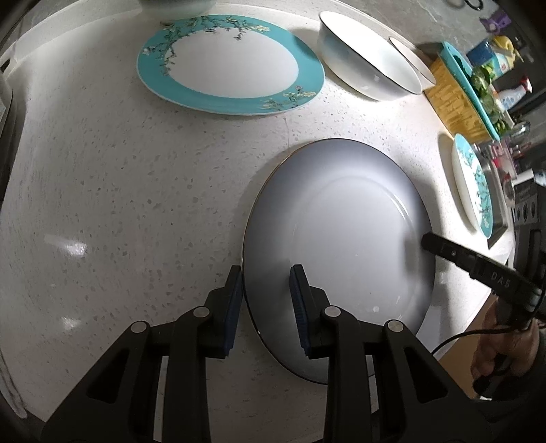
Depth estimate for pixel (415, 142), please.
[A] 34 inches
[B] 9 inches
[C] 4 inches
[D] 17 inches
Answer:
B
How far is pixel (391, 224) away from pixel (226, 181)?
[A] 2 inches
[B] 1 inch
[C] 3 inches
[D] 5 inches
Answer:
D
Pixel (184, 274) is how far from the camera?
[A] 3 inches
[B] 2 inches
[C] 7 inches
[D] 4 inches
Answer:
D
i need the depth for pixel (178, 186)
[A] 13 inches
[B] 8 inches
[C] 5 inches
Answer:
C
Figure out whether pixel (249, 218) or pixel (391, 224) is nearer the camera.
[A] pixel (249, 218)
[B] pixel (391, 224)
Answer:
A
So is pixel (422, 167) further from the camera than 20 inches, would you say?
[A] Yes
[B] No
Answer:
B
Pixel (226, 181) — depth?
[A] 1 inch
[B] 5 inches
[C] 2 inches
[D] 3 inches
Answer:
B
